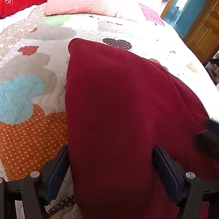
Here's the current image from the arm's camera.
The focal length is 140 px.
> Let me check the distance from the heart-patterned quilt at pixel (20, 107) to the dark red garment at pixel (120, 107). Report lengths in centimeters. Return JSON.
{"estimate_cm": 13.0}
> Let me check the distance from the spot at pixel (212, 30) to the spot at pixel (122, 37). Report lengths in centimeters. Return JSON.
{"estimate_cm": 267.5}
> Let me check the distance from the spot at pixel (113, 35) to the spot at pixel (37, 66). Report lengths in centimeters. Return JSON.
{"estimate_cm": 23.7}
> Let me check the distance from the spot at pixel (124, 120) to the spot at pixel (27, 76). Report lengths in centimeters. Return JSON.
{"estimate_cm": 17.1}
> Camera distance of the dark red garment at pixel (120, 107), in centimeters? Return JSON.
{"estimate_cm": 11.2}
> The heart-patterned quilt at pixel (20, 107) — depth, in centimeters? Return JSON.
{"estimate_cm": 15.0}
